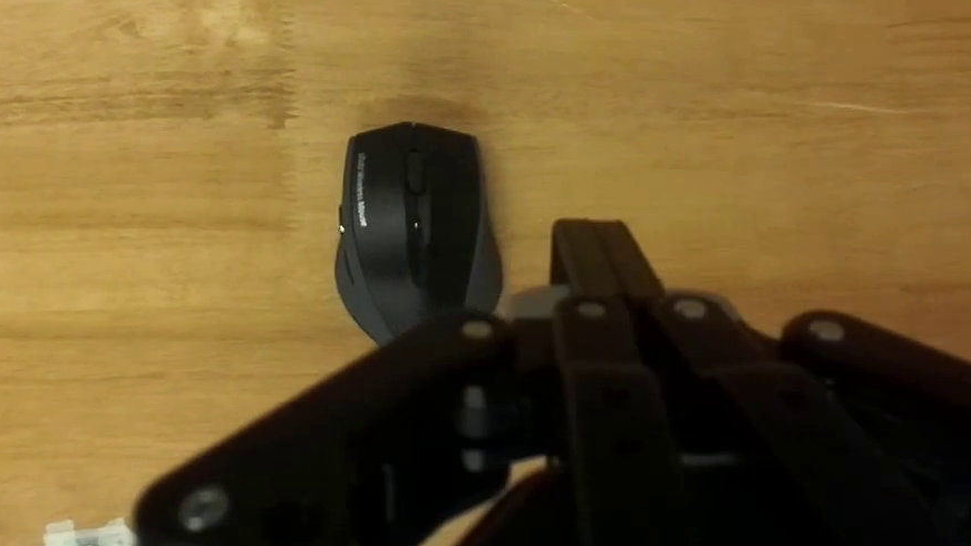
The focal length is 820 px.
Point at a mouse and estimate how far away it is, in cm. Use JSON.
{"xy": [411, 218], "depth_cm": 33.1}
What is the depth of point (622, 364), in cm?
10.6
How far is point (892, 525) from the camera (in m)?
0.07
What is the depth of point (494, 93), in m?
0.35
